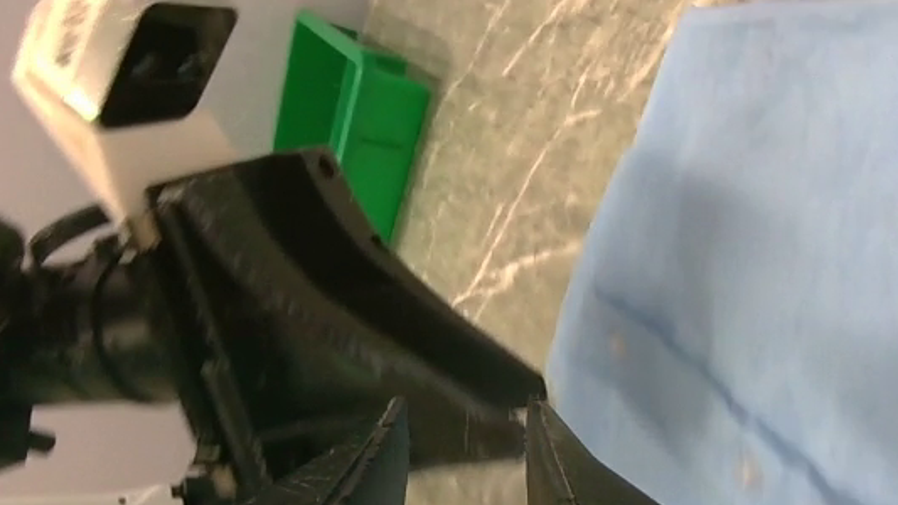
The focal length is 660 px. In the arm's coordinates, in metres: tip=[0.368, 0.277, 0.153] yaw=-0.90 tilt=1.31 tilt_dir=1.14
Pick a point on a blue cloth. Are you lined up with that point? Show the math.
Blue cloth: at (784, 352)
Where the gripper would land if lowered vertically: (795, 423)
Error right in the picture: about -0.004 m
Error up in the picture: about 0.024 m
Picture right, in the arm's axes = (cos(yaw), sin(yaw)) = (cos(-0.90), sin(-0.90)) = (0.622, -0.783)
Picture up, in the arm's axes = (-sin(yaw), cos(yaw)) = (0.783, 0.622)
Move = error right * picture right + error up * picture up = -0.004 * (0.622, -0.783) + 0.024 * (0.783, 0.622) = (0.016, 0.018) m
Target = tip + move = (0.368, 0.277) + (0.016, 0.018) = (0.384, 0.295) m
Distance to move = sqrt(0.016^2 + 0.018^2) = 0.024 m
Lined up (within 0.02 m)? 0.024 >= 0.02, so no
